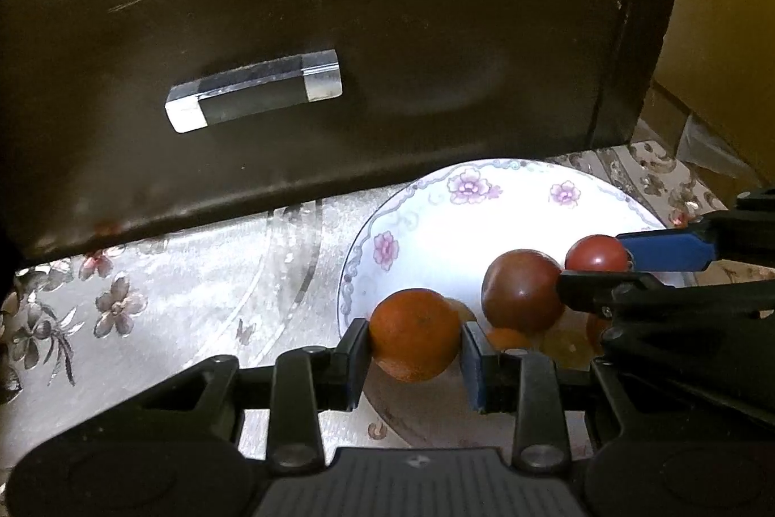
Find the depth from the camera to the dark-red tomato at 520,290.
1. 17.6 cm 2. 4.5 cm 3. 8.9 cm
1
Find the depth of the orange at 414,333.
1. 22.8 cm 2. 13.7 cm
2
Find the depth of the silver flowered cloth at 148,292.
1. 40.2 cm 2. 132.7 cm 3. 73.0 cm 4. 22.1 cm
4
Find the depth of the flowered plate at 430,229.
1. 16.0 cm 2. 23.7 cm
2
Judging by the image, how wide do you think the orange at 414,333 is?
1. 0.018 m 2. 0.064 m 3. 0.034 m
3
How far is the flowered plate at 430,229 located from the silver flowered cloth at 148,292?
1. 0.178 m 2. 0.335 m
1
